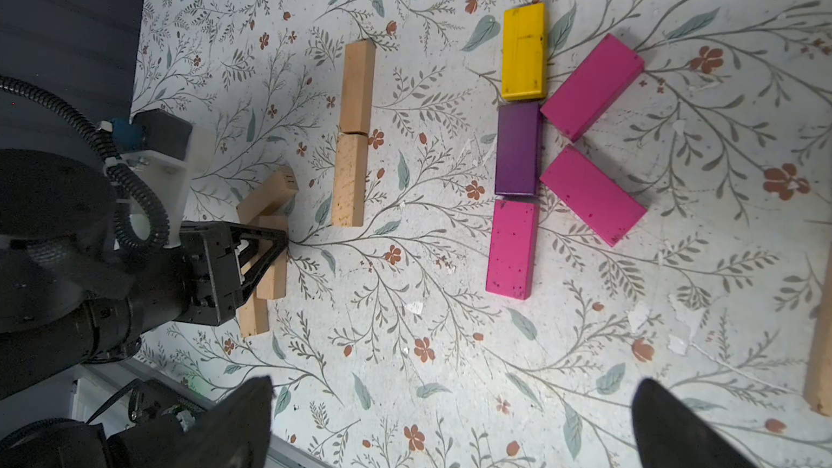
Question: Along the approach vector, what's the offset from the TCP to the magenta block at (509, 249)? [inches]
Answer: 5.6 in

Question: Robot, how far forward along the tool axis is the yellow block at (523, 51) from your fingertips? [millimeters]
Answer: 205 mm

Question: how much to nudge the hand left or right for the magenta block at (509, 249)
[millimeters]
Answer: 36 mm to the right

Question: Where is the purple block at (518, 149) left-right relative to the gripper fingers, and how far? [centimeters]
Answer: 4.2 cm to the right

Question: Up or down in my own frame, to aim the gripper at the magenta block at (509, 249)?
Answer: down

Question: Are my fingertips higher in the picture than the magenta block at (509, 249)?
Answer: no

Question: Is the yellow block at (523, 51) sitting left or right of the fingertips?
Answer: right

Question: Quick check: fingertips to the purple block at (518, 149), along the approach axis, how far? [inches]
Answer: 6.8 in

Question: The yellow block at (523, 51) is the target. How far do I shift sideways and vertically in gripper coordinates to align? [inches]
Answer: 1.8 in to the right; 2.2 in up

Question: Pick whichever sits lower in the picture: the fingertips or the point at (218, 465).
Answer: the point at (218, 465)

